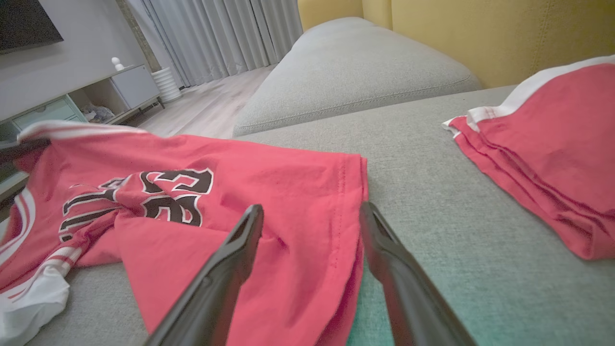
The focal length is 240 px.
The point at <247, 259> has a depth from the camera of 8.5 cm.
The image puts the point at <372, 305> at a depth of 11.5 cm.
Checking the point at <190, 220> against the point at <167, 44>, the farther from the camera turns out to be the point at <167, 44>.
From the lens, the point at <349, 138> is about 25.0 cm away.
